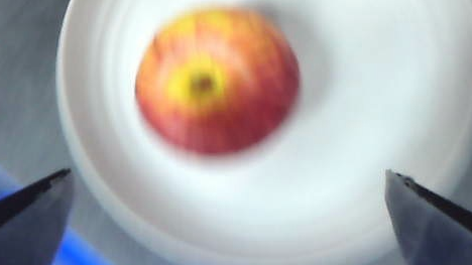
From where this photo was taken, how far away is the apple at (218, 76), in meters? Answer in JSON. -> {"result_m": 0.177}
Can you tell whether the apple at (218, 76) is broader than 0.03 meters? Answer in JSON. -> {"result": true}
